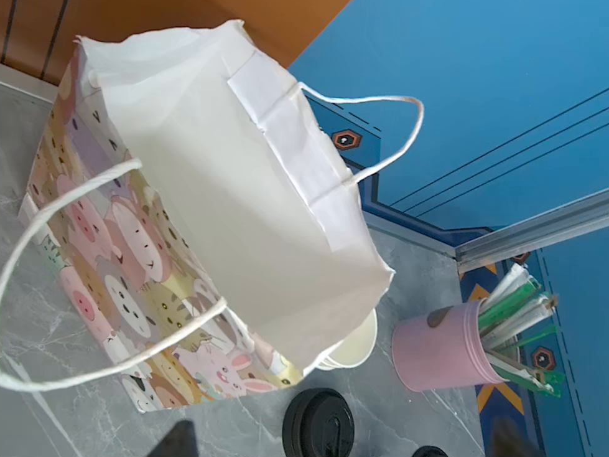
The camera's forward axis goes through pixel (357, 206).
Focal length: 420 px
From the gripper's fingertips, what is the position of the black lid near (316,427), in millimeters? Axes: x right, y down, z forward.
(-35, 188, 384)
